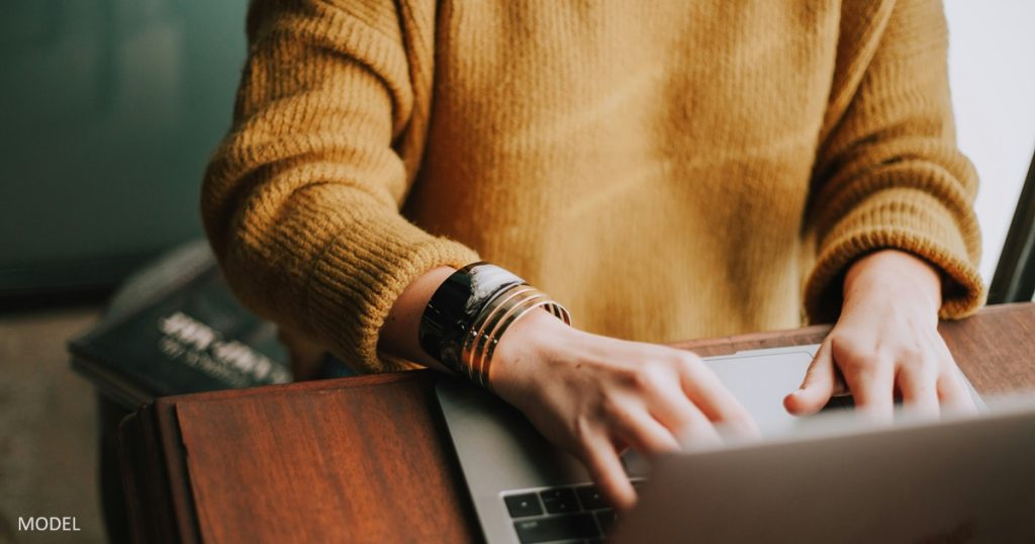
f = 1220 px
**Question:** Would you mind estimating how wide the sweater cuff at pixel (907, 236) is?
**Answer:** 9.8 cm

**Question:** Which is nearer in depth, the sweater cuff at pixel (907, 236) or the laptop key at pixel (556, 529)?
**Answer:** The laptop key

**Question:** How much length does the laptop key at pixel (556, 529) have?
**Answer:** 4.2 cm

**Question:** What's your best estimate of how long the silver laptop body is?
**Answer:** 28.1 cm

**Question:** The gold bangle bracelet at pixel (500, 325) — real length?
**Answer:** 6.2 cm

